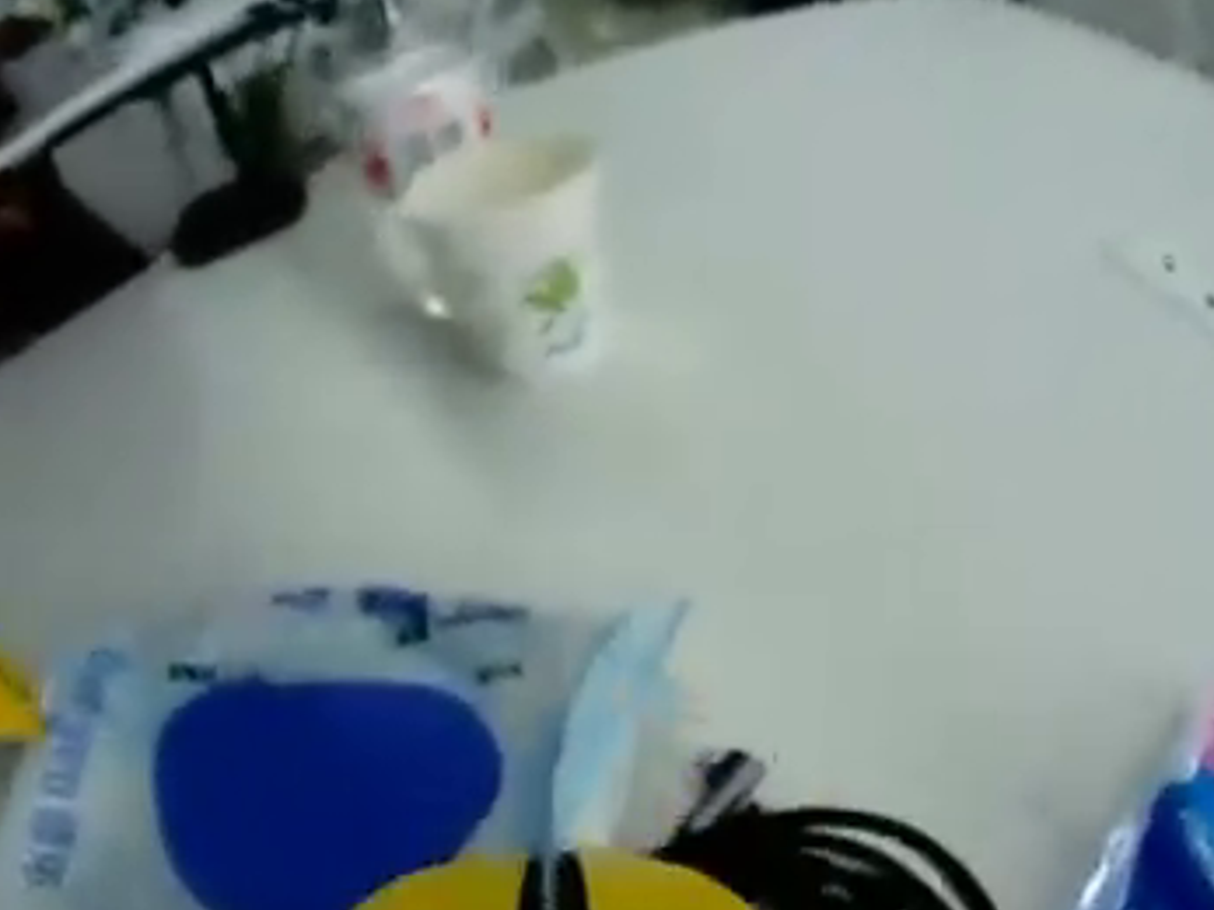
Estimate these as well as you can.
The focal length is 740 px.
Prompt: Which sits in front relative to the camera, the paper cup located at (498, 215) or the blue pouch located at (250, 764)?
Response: The blue pouch.

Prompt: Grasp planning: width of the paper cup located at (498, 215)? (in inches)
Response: 2.3 inches.

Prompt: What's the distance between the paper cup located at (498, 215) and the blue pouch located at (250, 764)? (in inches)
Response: 7.1 inches.

